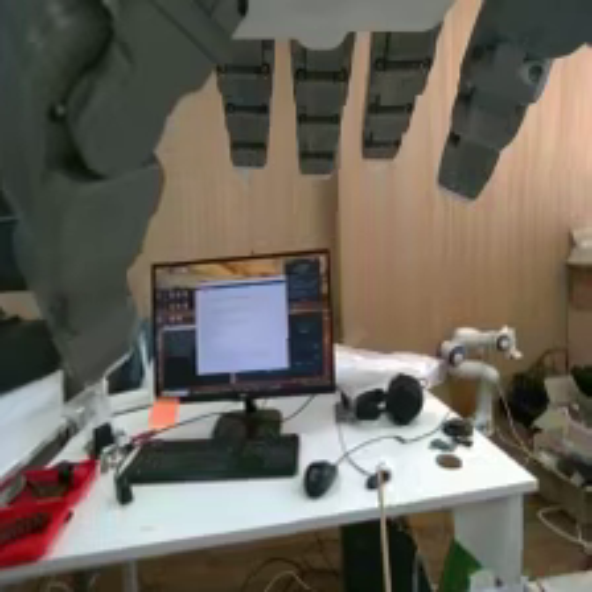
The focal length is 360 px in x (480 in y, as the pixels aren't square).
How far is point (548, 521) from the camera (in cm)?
183.9
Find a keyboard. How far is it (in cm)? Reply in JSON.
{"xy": [157, 461], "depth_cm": 92.5}
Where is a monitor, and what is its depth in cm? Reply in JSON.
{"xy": [262, 326], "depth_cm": 106.5}
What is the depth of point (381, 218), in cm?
248.7
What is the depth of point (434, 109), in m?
2.523
